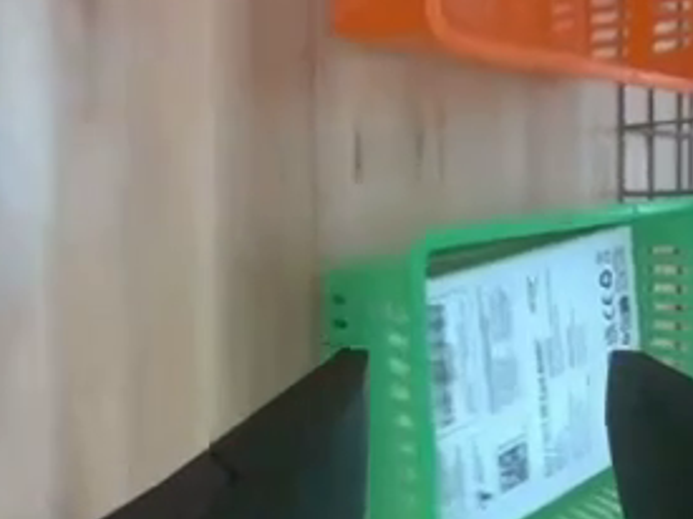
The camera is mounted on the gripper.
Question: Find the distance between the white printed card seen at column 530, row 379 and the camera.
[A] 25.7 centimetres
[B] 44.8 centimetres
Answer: A

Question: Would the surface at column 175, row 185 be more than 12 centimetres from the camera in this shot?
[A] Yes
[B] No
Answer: A

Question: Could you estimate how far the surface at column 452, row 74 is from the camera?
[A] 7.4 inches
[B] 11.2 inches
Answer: B

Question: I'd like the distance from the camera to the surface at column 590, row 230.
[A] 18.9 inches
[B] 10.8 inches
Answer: B

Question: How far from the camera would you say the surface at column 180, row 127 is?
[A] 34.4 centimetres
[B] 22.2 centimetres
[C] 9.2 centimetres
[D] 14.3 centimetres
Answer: B

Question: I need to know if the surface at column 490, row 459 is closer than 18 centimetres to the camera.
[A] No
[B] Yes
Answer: A

